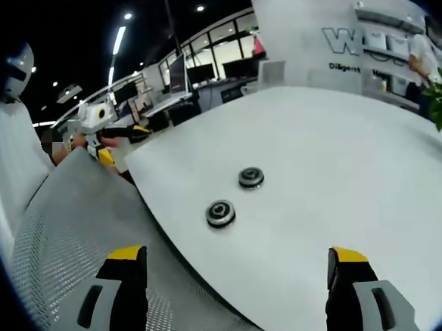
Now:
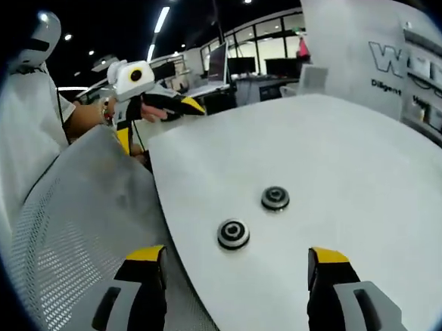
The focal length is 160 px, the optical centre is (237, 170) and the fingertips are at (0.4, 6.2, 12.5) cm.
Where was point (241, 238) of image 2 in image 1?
[228, 214]
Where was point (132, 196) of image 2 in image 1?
[121, 206]
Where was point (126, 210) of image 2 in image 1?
[117, 218]
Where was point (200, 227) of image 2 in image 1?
[188, 216]
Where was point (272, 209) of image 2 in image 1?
[250, 187]
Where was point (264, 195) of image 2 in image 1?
[240, 176]
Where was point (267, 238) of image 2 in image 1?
[251, 213]
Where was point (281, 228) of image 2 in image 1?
[261, 202]
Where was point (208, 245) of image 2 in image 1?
[198, 226]
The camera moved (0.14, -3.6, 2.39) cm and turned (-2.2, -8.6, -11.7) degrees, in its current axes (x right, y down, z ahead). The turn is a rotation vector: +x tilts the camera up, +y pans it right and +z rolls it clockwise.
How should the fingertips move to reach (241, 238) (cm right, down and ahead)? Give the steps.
Same point in image 1: (228, 214)
Lens distortion: too large to triangulate
Depth by eye ≈ 18.6 cm
Right of the camera ≈ 0.6 cm
Down from the camera ≈ 8.5 cm
From the fingertips = (right, down, depth) - fingertips = (0.6, 8.5, 18.6) - (0.4, 6.2, 12.5) = (0.2, 2.3, 6.1) cm
Between the fingers? no
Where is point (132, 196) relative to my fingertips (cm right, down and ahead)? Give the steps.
Same point in image 1: (121, 206)
Lens distortion: too large to triangulate
Depth by eye ≈ 24.2 cm
Right of the camera ≈ -19.1 cm
Down from the camera ≈ 4.9 cm
From the fingertips = (right, down, depth) - fingertips = (-19.1, 4.9, 24.2) - (0.4, 6.2, 12.5) = (-19.5, -1.3, 11.7) cm
Between the fingers? no
